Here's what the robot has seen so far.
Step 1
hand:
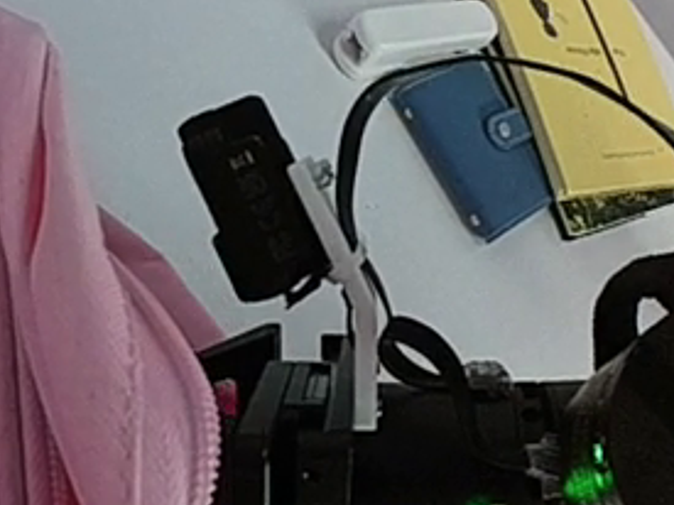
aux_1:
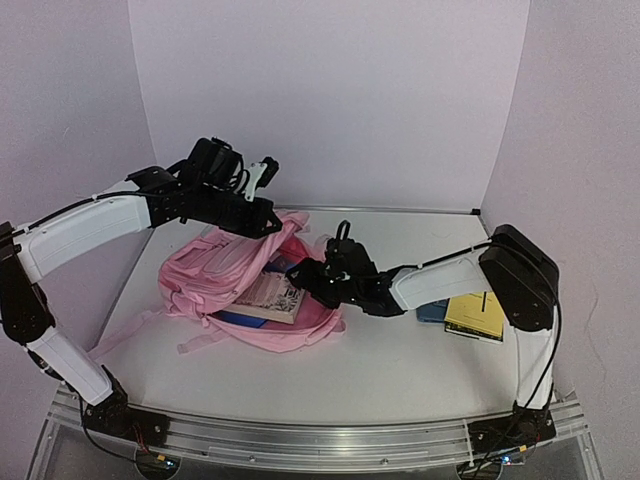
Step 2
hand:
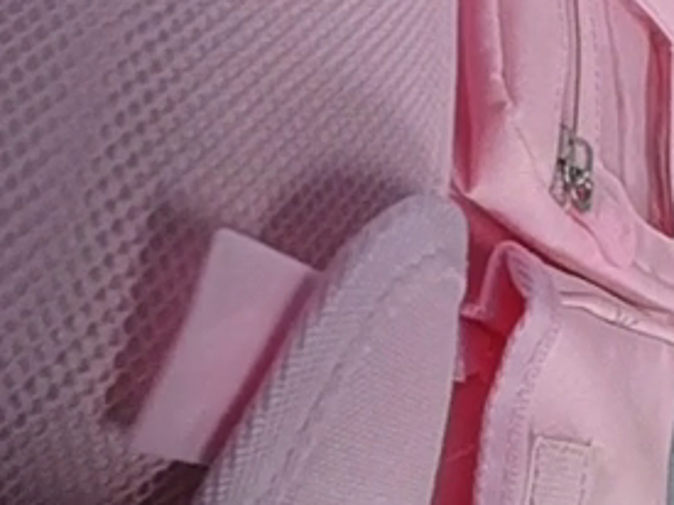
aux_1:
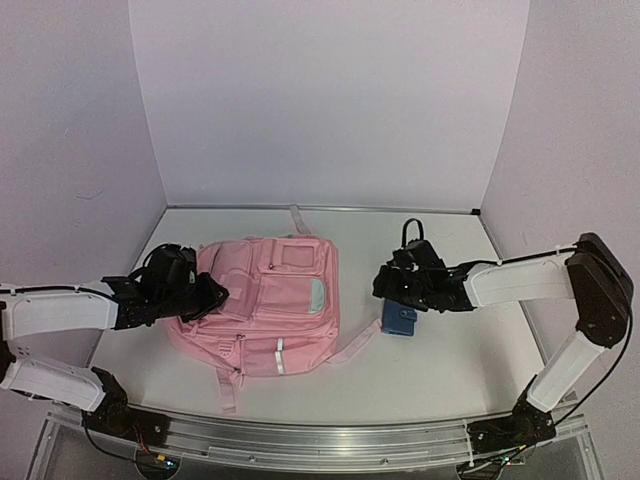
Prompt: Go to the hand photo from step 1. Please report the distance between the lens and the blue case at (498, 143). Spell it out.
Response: fifty centimetres

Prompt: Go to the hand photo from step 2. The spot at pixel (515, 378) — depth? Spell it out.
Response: seventeen centimetres

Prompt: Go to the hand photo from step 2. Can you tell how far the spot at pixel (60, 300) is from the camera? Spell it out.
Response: nine centimetres

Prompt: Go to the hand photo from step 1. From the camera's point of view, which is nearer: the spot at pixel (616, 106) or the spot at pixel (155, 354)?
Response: the spot at pixel (155, 354)

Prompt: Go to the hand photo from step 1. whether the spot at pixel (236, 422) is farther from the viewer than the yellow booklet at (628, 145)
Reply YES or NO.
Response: NO

